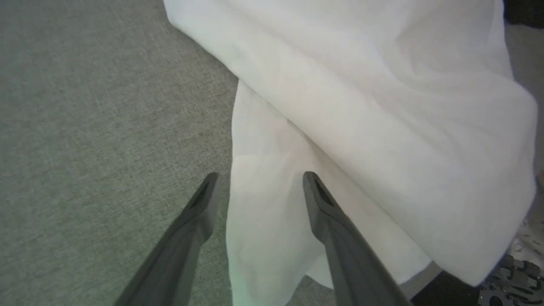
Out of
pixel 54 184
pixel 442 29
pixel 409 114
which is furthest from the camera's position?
pixel 442 29

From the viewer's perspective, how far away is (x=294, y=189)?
118 mm

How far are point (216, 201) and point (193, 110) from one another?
65 mm

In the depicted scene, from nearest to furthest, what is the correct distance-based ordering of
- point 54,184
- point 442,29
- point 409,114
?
point 54,184
point 409,114
point 442,29

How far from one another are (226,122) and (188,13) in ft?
0.253

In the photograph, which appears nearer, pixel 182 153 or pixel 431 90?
pixel 182 153

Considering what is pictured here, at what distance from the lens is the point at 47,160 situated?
0.108m

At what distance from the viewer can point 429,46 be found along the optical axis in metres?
0.154

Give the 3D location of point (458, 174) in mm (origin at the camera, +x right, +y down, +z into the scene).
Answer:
(109, 15, 117)

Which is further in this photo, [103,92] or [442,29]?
[442,29]

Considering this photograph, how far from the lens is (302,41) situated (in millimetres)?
143

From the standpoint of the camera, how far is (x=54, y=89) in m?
0.122

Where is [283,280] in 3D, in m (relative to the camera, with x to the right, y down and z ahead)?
(0.007, 0.070, 0.109)

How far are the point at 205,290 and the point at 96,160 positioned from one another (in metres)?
0.092

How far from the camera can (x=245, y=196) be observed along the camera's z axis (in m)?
0.117

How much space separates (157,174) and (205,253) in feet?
0.168

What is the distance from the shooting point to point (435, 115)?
13.4 cm

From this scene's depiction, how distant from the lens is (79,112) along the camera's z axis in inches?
4.67

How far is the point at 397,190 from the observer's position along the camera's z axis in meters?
0.112

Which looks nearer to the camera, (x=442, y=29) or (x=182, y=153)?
(x=182, y=153)

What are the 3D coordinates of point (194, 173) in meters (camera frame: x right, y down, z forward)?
(-0.043, 0.014, 0.119)

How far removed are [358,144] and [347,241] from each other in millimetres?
66

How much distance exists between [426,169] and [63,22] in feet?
0.858
